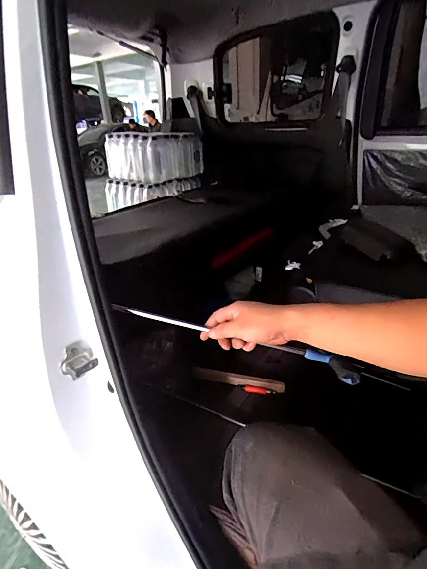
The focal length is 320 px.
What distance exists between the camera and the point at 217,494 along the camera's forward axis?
2.172 feet

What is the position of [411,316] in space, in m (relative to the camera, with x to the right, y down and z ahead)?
(0.258, 0.042, 0.414)

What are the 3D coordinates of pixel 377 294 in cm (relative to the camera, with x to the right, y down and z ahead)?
(38.8, 2.3, 75.4)

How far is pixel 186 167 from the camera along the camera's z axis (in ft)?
5.46

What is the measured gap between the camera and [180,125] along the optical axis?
1.81m

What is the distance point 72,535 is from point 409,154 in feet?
5.34

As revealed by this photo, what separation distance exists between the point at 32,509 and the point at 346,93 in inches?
64.36

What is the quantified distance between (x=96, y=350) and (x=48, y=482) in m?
0.26

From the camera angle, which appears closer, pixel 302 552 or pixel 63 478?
pixel 302 552

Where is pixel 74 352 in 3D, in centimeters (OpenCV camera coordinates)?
(-23.0, 11.3, 52.4)

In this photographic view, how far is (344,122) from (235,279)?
2.666 ft

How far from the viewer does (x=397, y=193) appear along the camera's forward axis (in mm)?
1413

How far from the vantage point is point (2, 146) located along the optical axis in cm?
41.1

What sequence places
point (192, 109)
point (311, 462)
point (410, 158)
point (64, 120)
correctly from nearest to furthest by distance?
point (64, 120) < point (311, 462) < point (410, 158) < point (192, 109)

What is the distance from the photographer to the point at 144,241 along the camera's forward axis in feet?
2.87

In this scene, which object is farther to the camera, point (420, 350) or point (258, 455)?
point (258, 455)

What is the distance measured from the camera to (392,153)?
4.355 ft

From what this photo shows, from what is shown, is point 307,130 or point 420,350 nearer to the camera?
point 420,350

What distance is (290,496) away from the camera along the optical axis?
0.49 m

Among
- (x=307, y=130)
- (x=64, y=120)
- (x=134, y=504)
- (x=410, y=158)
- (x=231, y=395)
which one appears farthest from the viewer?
(x=307, y=130)

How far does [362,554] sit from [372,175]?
139.5 cm

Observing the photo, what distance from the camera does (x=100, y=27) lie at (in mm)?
1558

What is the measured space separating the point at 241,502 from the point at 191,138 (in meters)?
1.55
